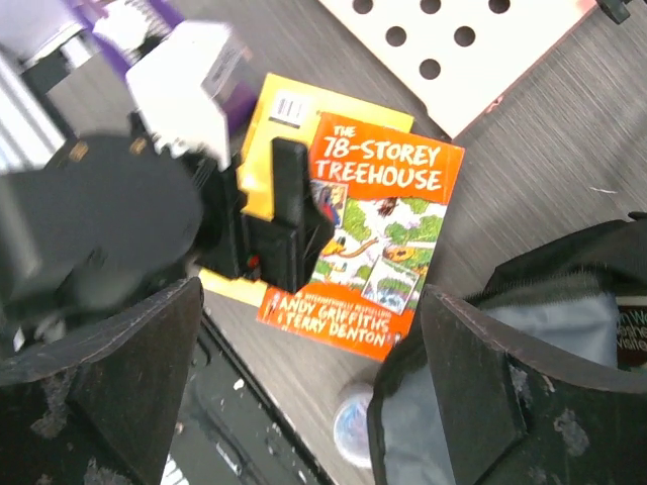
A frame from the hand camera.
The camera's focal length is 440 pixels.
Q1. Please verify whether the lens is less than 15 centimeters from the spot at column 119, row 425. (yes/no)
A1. Yes

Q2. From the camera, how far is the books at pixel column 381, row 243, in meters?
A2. 0.384 meters

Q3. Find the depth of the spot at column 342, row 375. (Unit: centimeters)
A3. 42.0 centimeters

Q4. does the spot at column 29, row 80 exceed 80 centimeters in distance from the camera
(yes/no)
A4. No

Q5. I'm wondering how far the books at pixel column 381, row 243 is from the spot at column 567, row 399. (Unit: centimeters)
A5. 32.1 centimeters

